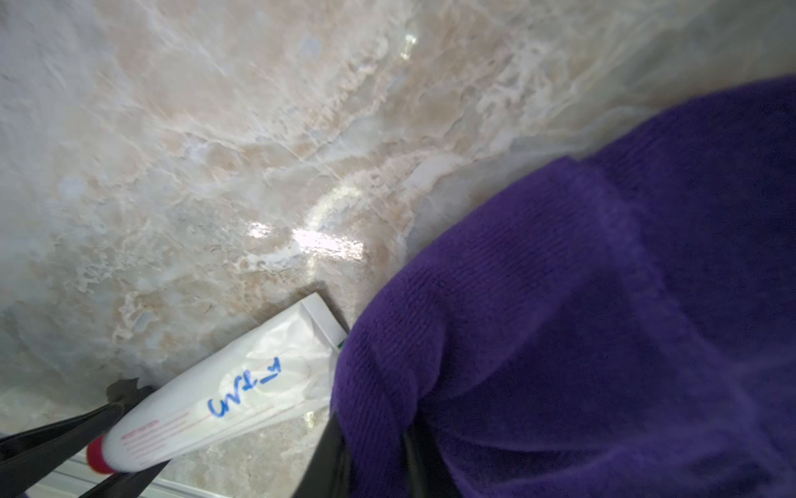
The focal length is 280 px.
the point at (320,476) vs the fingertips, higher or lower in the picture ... lower
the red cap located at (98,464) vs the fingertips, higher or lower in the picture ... lower
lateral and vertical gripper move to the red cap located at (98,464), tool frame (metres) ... left: 0.141 / down: 0.061
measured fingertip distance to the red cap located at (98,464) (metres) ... 0.154
